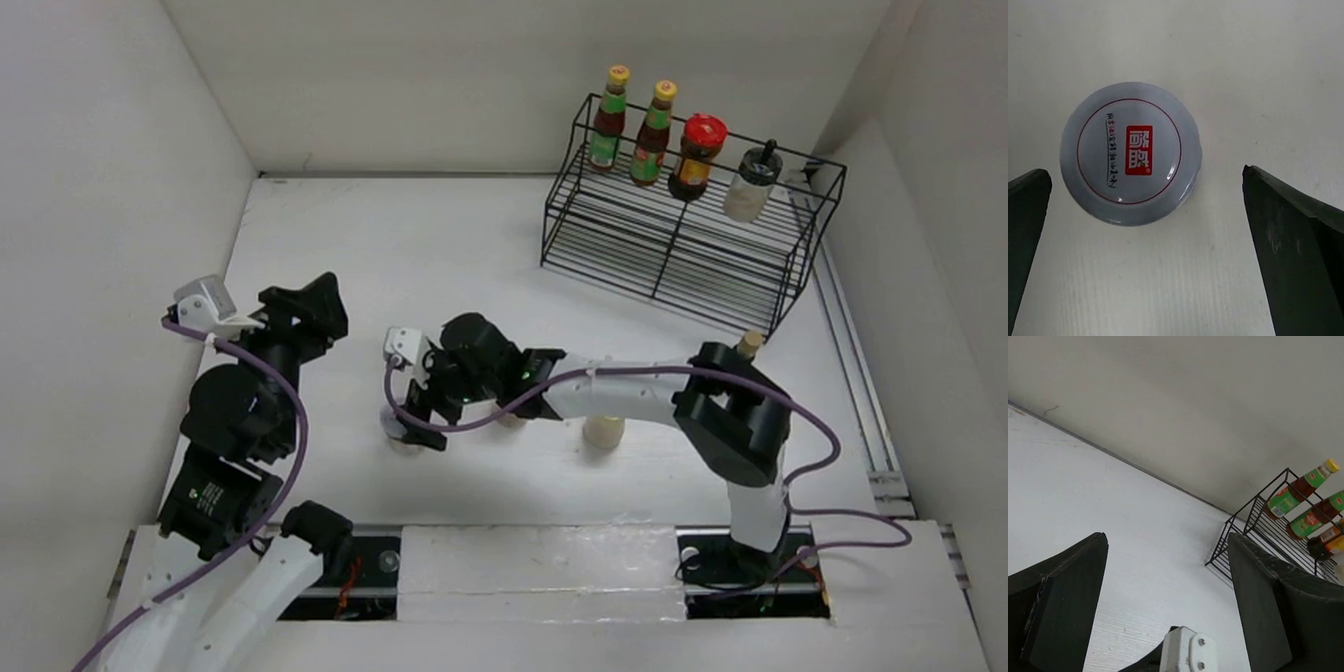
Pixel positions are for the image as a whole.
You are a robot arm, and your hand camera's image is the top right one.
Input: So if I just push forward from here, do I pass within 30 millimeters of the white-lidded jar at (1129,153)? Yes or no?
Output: Yes.
